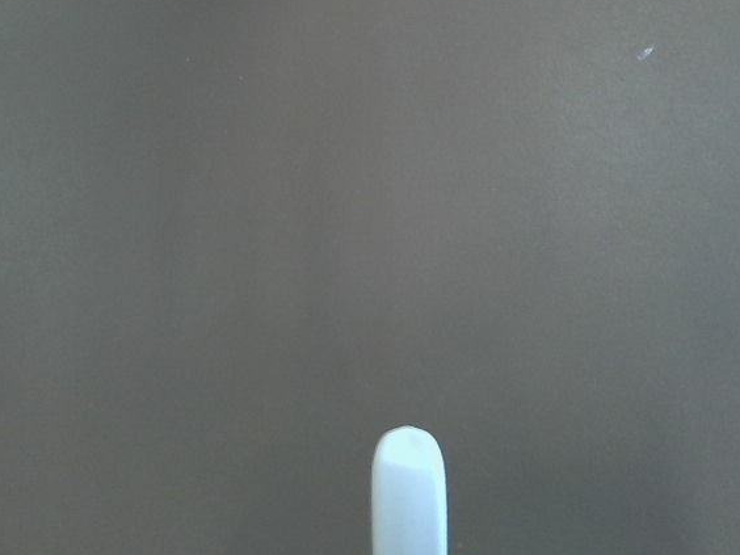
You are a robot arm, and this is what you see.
Tell me how far into the scene the surface at x=660, y=221 sits, measured from the camera. Answer in metres. Answer in a sentence. -> From where the picture was taken, the surface at x=660, y=221 is about 0.254 m away.
Of the surface at x=604, y=553 and the surface at x=625, y=260, which has the smaller depth? Answer in a sentence. -> The surface at x=604, y=553 and the surface at x=625, y=260 differ in depth, and the closer of them is the surface at x=604, y=553.
How do the surface at x=272, y=371 and the surface at x=711, y=428 compare, which is closer to the camera? Answer in a sentence. -> Between the surface at x=272, y=371 and the surface at x=711, y=428, the lens is nearest to the surface at x=711, y=428.
I'd like the distance from the camera to the surface at x=711, y=454. Answer in metres. Answer in a sentence. -> The surface at x=711, y=454 appears at a camera distance of 0.221 m.
distance from camera to the surface at x=402, y=353? Answer in metres. Answer in a sentence. -> The distance from the camera to the surface at x=402, y=353 is 0.254 m.
Taking depth into account, what's the distance between the surface at x=604, y=553 and the surface at x=272, y=371? Answer in metres. Answer in a sentence. -> The segment joining the surface at x=604, y=553 and the surface at x=272, y=371 has a length of 0.144 m.
